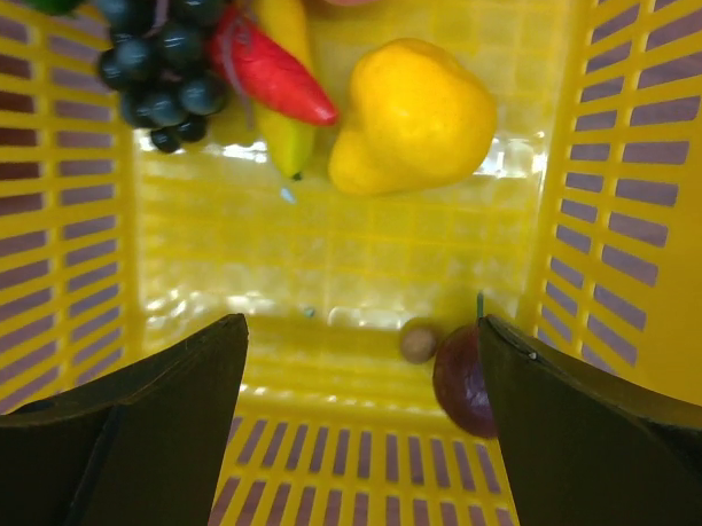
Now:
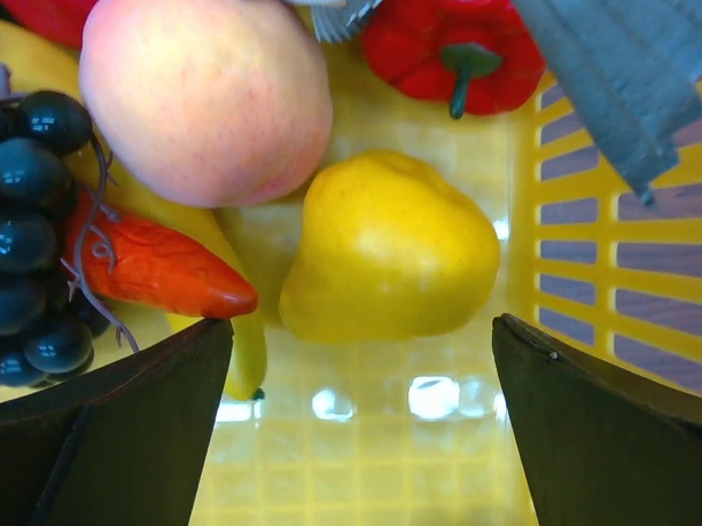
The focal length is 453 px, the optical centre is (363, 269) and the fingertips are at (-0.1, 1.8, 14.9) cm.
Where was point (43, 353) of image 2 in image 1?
[191, 95]
